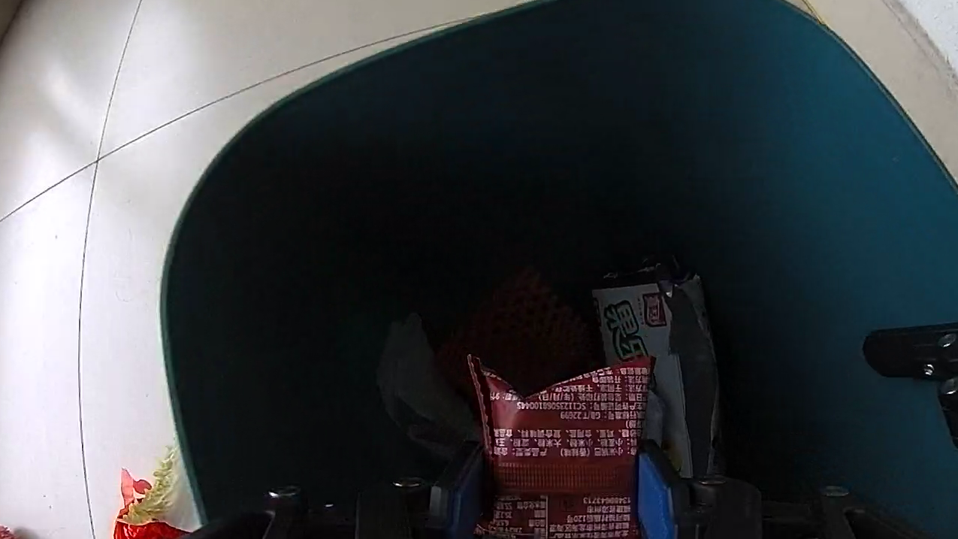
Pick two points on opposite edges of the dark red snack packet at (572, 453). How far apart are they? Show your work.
Actual span ≈ 3.8 cm
Edges: (484, 453), (638, 453)
Span in the image = 638 - 484 = 154 px
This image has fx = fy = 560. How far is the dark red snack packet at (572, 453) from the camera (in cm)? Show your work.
Depth = focal length × actual span / span in the image = 560 × 3.8 / 154 = 13.8 cm
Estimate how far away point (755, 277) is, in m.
0.271
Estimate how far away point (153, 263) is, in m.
0.436
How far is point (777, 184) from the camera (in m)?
0.224
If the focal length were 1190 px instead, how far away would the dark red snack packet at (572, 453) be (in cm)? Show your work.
Depth = focal length × actual span / span in the image = 1190 × 3.8 / 154 = 29.4 cm
